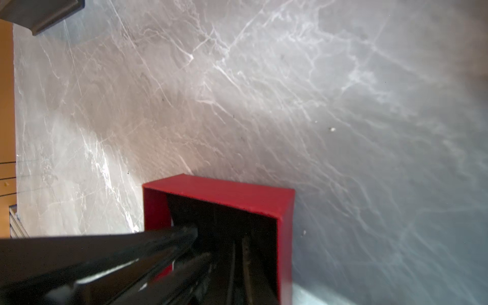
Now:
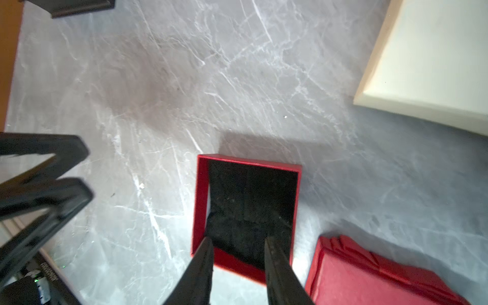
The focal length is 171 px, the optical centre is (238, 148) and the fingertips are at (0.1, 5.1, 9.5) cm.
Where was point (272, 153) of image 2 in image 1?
[312, 193]
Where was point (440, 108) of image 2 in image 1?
out of view
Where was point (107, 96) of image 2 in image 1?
[90, 117]
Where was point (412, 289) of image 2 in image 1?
out of view
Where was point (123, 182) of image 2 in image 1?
[117, 222]
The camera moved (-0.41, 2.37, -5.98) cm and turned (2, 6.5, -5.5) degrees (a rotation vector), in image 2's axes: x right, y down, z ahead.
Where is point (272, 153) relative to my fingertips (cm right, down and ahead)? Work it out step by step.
Same point in image 1: (312, 193)
Lens distortion: small
Without the rotation = (312, 193) rotated by (-2, -6.5, 5.5) degrees = (286, 203)
Disparity in y = 203 - 153 = 50 px
Pixels from centre = 203 - 148 = 55 px
Depth = (focal length × move down - pixels from centre × move ahead) / disparity = (171 × 2.37 - 55 × (-5.98)) / 50 = (405.27 - (-328.9)) / 50 = 734.17 / 50 = 14.7 cm
Right of the camera = (x - centre x) × depth / focal length = (272 - 238) × 14.7 / 171 = 2.9 cm
Down from the camera = (y - centre y) × depth / focal length = (153 - 148) × 14.7 / 171 = 0.4 cm
From the fingertips = (right, down, depth) - fingertips = (2.9, 0.4, 14.7) - (0.1, 5.1, 9.5) = (2.8, -4.7, 5.2) cm
Between the fingers? no
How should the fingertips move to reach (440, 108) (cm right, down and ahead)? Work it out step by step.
Same point in image 1: out of view, so can't triangulate
Estimated depth ≈ 8.5 cm
Right of the camera = (x - centre x) × depth / focal length = (440 - 238) × 8.5 / 171 = 10.0 cm
Down from the camera = (y - centre y) × depth / focal length = (108 - 148) × 8.5 / 171 = -2.0 cm
From the fingertips = (right, down, depth) - fingertips = (10.0, -2.0, 8.5) - (0.1, 5.1, 9.5) = (9.9, -7.1, -1.0) cm
Between the fingers? no
